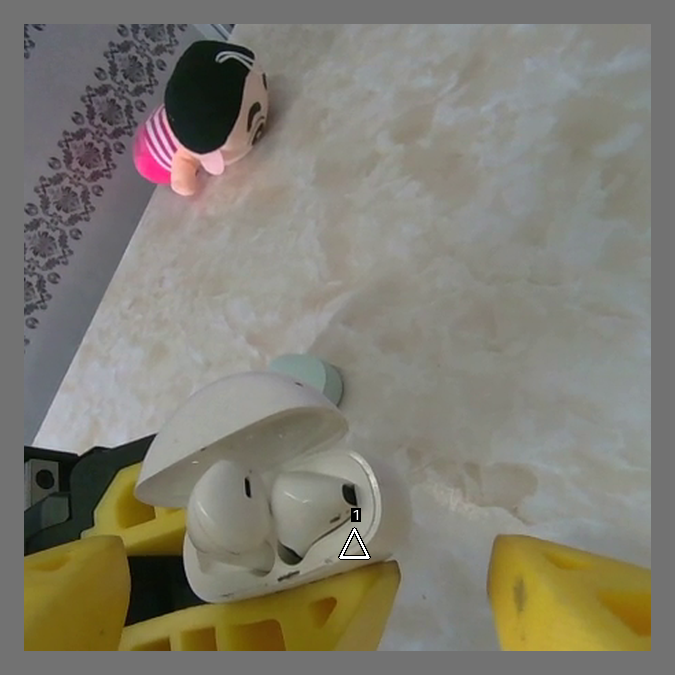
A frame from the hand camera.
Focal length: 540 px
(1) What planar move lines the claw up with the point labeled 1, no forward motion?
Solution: right: 0.3 inches; up: 0.1 inches
